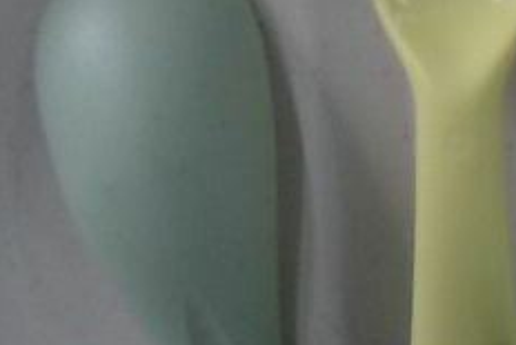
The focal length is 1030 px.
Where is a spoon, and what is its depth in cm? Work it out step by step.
Pixel: (150, 56)
Endpoints: (87, 243), (277, 216)
Apparent span = √((277 − 87)² + (243 − 216)²) = 192 px
True span ≈ 3.0 cm
Distance from the camera = focal length × true span ÷ apparent span = 1030 × 3.0 ÷ 192 = 16.1 cm
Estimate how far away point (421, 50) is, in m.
0.154
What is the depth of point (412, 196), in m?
0.163
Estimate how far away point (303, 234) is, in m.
0.164
